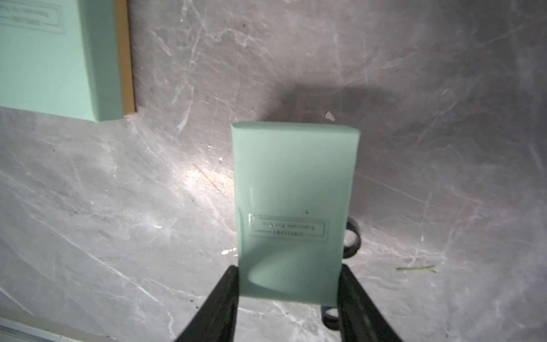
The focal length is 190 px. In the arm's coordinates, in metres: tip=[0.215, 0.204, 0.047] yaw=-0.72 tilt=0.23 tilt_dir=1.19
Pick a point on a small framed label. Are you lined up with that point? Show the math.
Small framed label: at (288, 229)
Spot straight below the gripper: (282, 277)
Gap right in the image: about 0.003 m
Gap up in the image: about 0.027 m
Image right, in the arm's axes = (cos(yaw), sin(yaw)) = (cos(-0.72), sin(-0.72)) = (0.752, -0.659)
Image up, in the arm's axes = (-sin(yaw), cos(yaw)) = (0.659, 0.752)
Move = gap right * image right + gap up * image up = 0.003 * (0.752, -0.659) + 0.027 * (0.659, 0.752) = (0.020, 0.018) m
New position = tip + move = (0.215, 0.204) + (0.020, 0.018) = (0.235, 0.222) m
Distance to move = sqrt(0.020^2 + 0.018^2) = 0.027 m
Lined up (within 0.02 m)? 0.027 >= 0.02, so no
